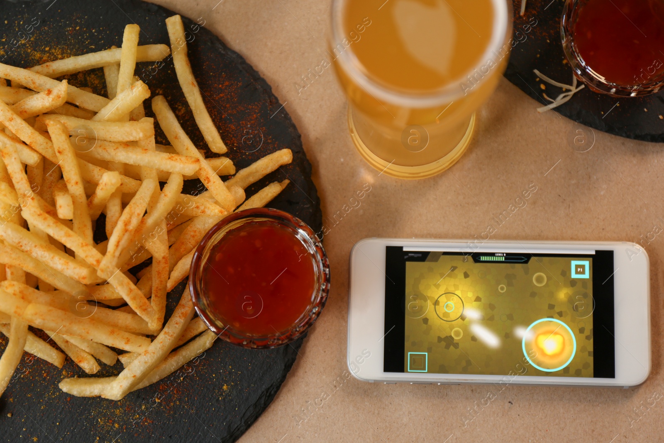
Q1. How broad is the glass bowl of sauce at [259, 278]? Reply in plain English.
A1. The breadth of the glass bowl of sauce at [259, 278] is about 62 millimeters.

Q2. Along whichever side is longest, how long is the single french fry at [149, 380]? Reply in plain English.
A2. The longest measurement of the single french fry at [149, 380] is around 71 millimeters.

Q3. Find the true width of the smartphone at [499, 313]. Reply in plain English.
A3. Edge to edge, the smartphone at [499, 313] spans 67 millimeters.

Q4. Longest side of the smartphone at [499, 313] — how long? Reply in plain English.
A4. Taking its longest dimension, the smartphone at [499, 313] measures about 141 millimeters.

